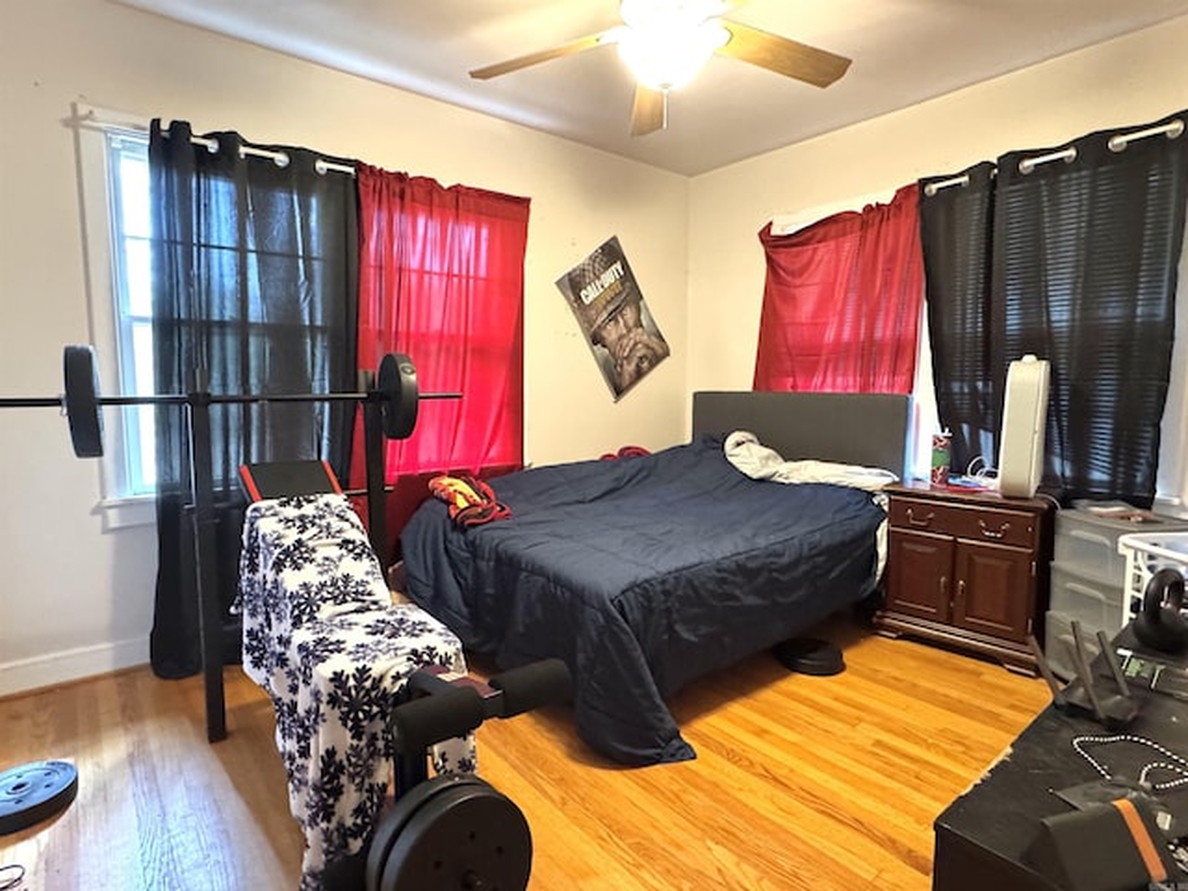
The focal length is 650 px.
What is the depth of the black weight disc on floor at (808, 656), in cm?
280.7
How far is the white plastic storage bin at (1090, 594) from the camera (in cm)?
258.4
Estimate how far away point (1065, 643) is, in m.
2.648
